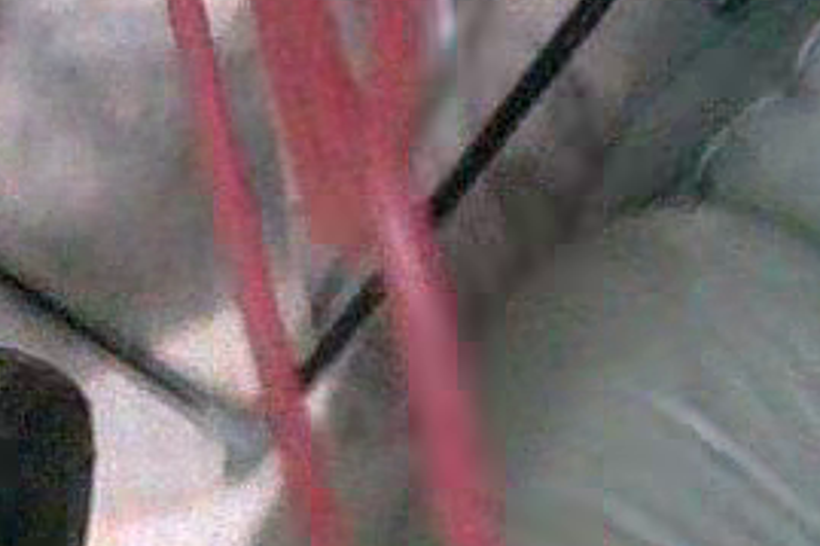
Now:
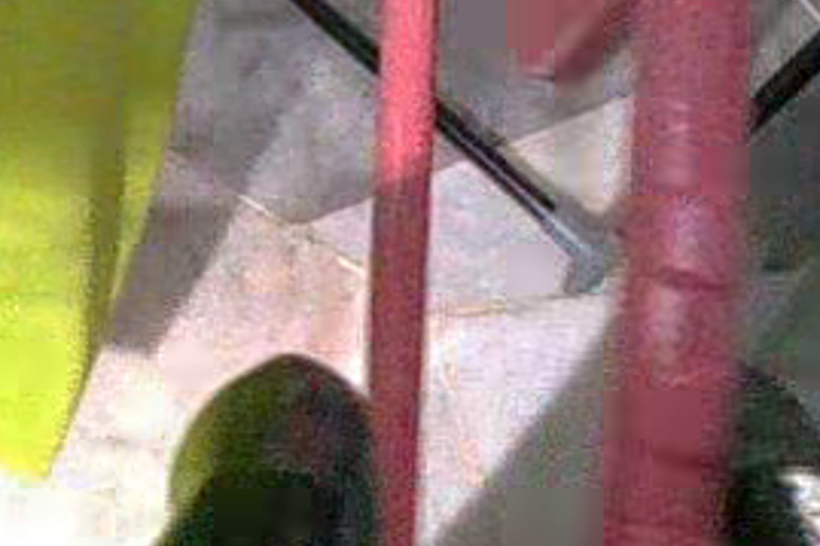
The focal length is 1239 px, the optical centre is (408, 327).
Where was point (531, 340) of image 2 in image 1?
[198, 528]
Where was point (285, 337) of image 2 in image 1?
out of view
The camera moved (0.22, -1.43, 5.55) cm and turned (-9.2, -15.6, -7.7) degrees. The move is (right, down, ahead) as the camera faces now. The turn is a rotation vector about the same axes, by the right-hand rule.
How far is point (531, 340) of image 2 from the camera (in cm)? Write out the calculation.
Match in image 1: (198, 528)
Lens distortion: small
Corrected for the turn = (198, 528) rotated by (9.2, 15.6, 7.7) degrees = (527, 319)
Disparity in y = 319 − 340 = -21 px
Pixels from centre = 319 − 327 = -8 px
Depth = (focal length × move down − pixels from centre × move ahead) / disparity = (1239 × (-1.43) − (-8) × 5.55) / (-21) = (-1771.77 − (-44.4)) / (-21) = -1727.37 / (-21) = 82.3 cm
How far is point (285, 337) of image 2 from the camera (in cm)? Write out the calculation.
Match in image 1: out of view, so can't triangulate
Depth ≈ 76.4 cm
